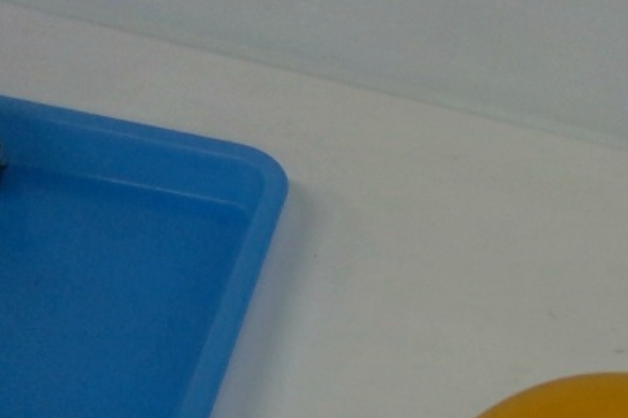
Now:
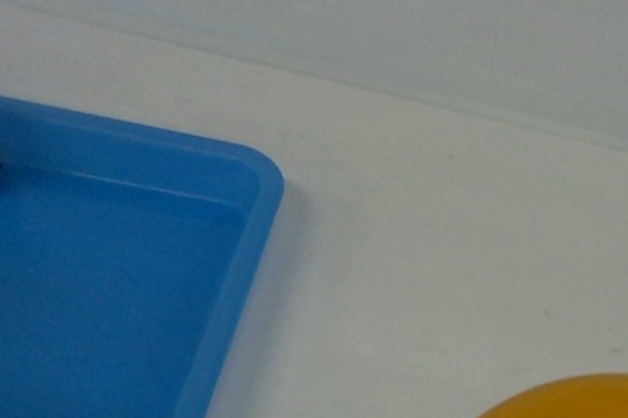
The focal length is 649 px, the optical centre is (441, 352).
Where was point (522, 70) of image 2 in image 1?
[525, 70]
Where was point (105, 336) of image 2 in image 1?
[110, 336]
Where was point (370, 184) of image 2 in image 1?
[373, 185]
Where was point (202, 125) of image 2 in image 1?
[206, 125]
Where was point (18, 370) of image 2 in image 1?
[23, 370]
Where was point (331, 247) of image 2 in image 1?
[335, 248]
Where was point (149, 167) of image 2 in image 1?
[153, 167]
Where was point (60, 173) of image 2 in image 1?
[65, 173]
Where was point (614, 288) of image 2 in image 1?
[617, 288]
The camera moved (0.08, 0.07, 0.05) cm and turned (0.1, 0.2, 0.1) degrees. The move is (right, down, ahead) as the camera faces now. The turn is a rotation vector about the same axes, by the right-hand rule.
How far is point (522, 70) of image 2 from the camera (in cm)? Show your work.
Match in image 1: (525, 70)
Lens distortion: small
Corrected for the turn = (525, 70) rotated by (-0.1, -0.2, -0.1) degrees = (522, 71)
Shift in y = 71 − 70 = 1 px, too small to triangulate
Depth by eye ≈ 49.2 cm
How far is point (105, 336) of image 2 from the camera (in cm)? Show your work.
Match in image 1: (110, 336)
Lens distortion: small
Corrected for the turn = (110, 336) rotated by (-0.1, -0.2, -0.1) degrees = (107, 338)
Shift in x = 107 − 105 = 2 px, too small to triangulate
Depth by eye ≈ 32.4 cm
